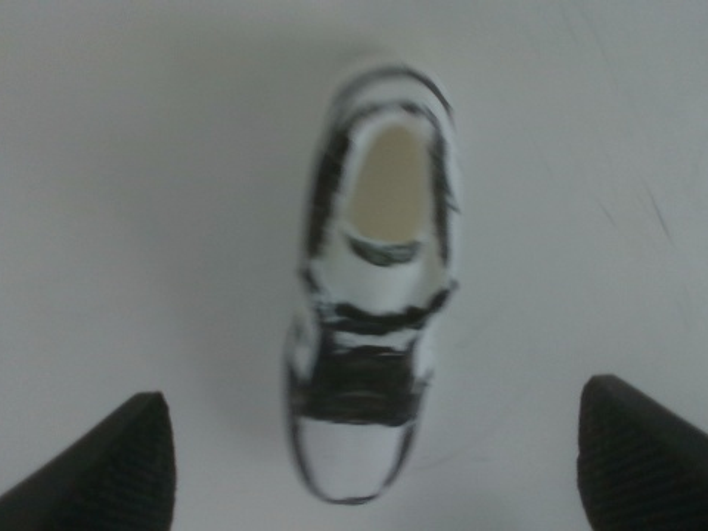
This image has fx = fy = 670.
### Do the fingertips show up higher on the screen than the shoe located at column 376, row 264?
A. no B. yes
A

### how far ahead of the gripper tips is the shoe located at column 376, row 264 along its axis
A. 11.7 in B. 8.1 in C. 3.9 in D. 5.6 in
C

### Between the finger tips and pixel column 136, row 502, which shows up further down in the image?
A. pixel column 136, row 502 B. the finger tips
A

